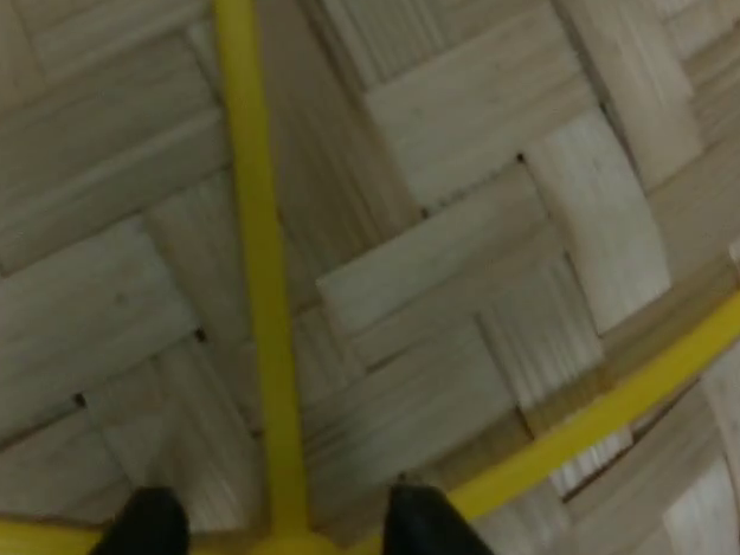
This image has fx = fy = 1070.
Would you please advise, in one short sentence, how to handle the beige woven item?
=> Hold it gently and avoid bending or snagging the weave.
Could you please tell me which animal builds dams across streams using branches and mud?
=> The beaver
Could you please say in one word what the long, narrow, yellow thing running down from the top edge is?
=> Strip
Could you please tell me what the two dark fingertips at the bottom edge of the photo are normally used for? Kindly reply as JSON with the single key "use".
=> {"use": "gripping objects"}
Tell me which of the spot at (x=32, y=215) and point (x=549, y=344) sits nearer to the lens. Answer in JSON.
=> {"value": "spot at (x=32, y=215)"}
